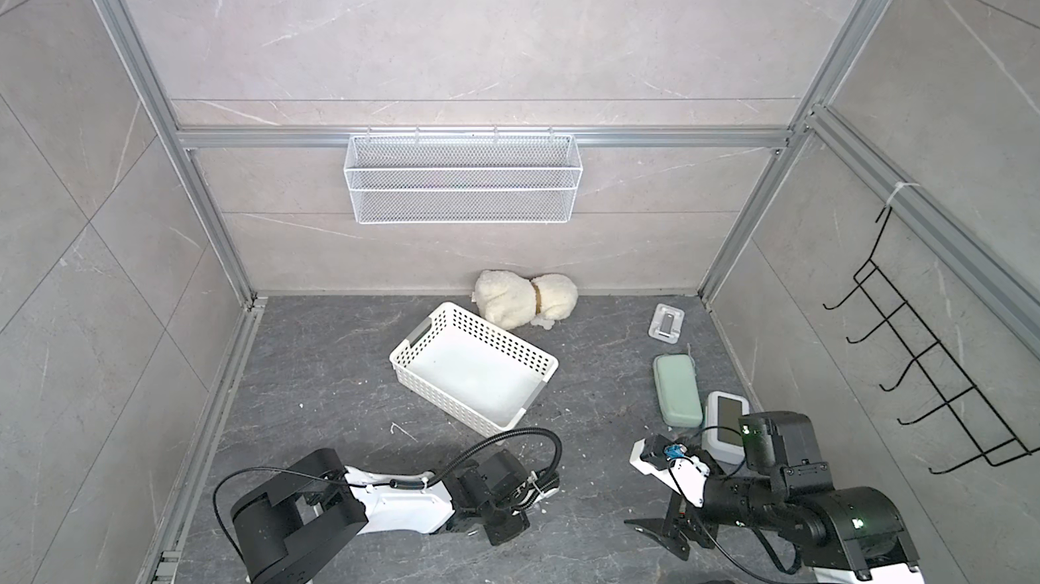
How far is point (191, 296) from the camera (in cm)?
102.5
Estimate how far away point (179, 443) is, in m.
0.985
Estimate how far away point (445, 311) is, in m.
1.105
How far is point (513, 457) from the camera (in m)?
0.719
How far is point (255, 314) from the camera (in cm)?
122.5
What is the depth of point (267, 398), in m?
1.044
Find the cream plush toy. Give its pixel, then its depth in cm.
(509, 300), 108.8 cm
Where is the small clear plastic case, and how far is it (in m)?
(667, 319), 1.159 m
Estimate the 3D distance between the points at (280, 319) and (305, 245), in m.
0.191
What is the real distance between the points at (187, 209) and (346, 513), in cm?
84.4
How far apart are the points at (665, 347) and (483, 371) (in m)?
0.435
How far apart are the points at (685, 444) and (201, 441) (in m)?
0.934
